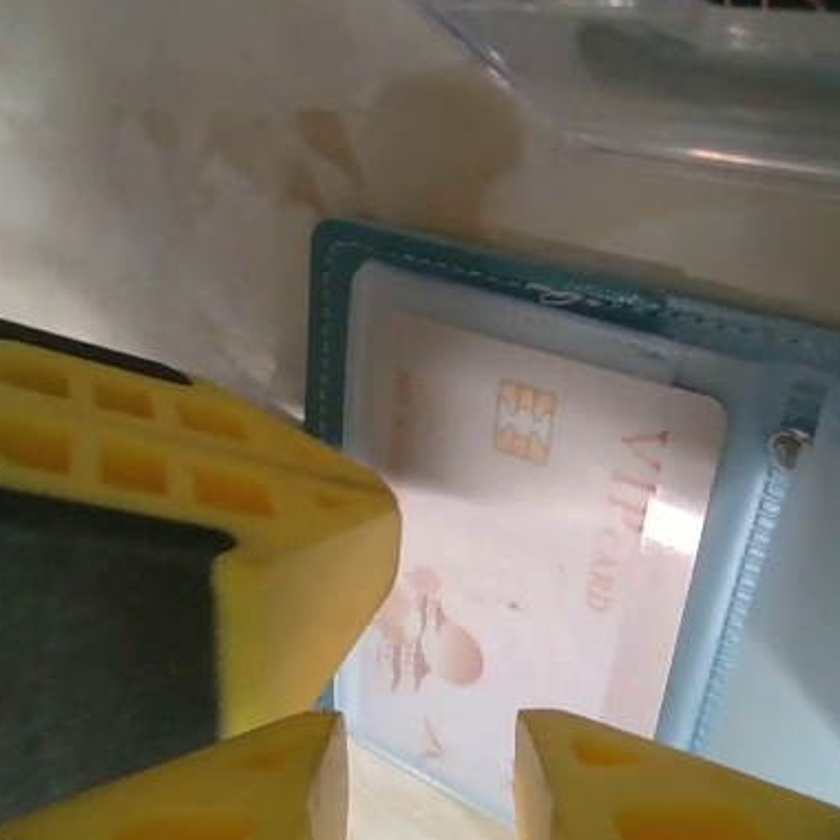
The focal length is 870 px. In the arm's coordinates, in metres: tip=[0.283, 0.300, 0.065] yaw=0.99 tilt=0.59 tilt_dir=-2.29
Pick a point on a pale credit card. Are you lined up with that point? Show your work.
Pale credit card: at (551, 478)
Going straight down, the gripper lands at: (593, 574)
Offset right in the picture ~ -0.008 m
Offset up in the picture ~ 0.014 m
Picture right, in the arm's axes = (cos(yaw), sin(yaw)) = (cos(0.99), sin(0.99)) = (0.549, 0.836)
Picture up, in the arm's axes = (-sin(yaw), cos(yaw)) = (-0.836, 0.549)
Move = offset right * picture right + offset up * picture up = -0.008 * (0.549, 0.836) + 0.014 * (-0.836, 0.549) = (-0.016, 0.001) m
Target = tip + move = (0.283, 0.300) + (-0.016, 0.001) = (0.267, 0.301) m
Distance to move = sqrt((-0.016)**2 + 0.001**2) = 0.016 m
Lined up (within 0.02 m)? 0.016 < 0.02, so yes
